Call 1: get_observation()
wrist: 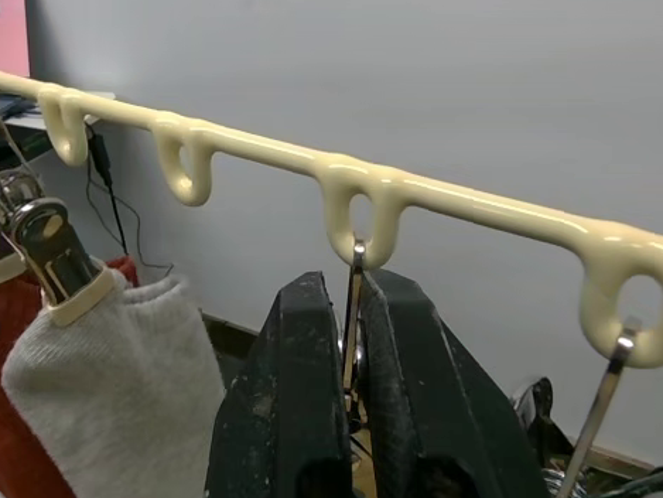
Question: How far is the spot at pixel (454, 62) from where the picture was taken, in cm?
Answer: 65.8

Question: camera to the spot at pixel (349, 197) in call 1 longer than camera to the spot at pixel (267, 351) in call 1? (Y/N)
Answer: Y

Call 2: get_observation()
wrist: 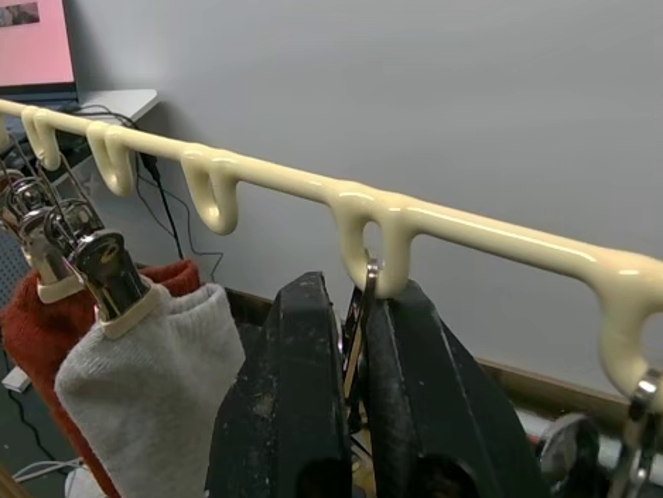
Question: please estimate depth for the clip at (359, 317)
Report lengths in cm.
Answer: 8.8

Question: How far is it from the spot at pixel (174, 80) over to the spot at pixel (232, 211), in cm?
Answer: 91.1

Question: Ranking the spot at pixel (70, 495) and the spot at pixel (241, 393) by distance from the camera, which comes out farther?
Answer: spot at pixel (70, 495)

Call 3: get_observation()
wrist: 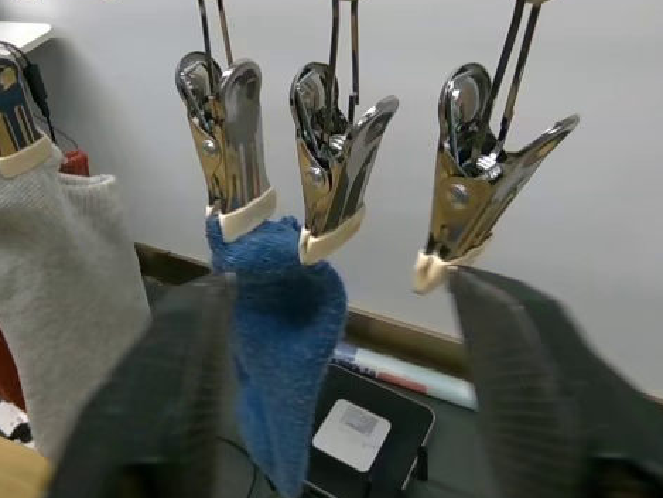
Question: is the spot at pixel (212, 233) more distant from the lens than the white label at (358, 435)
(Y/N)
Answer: N

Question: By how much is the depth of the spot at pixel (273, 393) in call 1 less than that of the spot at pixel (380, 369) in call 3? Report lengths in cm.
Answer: 102.1

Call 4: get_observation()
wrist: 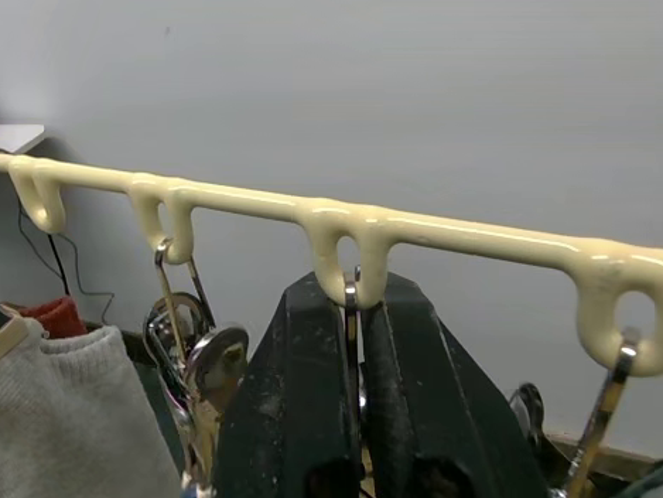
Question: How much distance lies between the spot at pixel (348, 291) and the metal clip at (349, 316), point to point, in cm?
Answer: 0.4

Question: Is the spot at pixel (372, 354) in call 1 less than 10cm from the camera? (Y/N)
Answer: Y

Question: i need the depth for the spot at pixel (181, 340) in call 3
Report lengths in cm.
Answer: 7.7

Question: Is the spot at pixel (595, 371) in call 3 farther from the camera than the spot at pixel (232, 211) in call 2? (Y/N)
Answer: N

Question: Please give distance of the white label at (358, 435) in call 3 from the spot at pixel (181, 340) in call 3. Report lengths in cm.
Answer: 94.5

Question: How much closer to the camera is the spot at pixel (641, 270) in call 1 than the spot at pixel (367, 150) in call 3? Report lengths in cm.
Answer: 6.6

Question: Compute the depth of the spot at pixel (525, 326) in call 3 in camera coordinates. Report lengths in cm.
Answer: 7.9

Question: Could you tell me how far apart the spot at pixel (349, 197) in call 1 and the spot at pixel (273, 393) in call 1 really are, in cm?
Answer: 4.6

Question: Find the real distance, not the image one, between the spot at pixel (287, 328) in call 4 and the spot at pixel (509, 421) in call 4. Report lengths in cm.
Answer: 3.1

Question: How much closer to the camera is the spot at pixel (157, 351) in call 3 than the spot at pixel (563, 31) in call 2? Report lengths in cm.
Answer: 53.7

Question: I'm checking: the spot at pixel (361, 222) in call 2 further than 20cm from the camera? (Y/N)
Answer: N

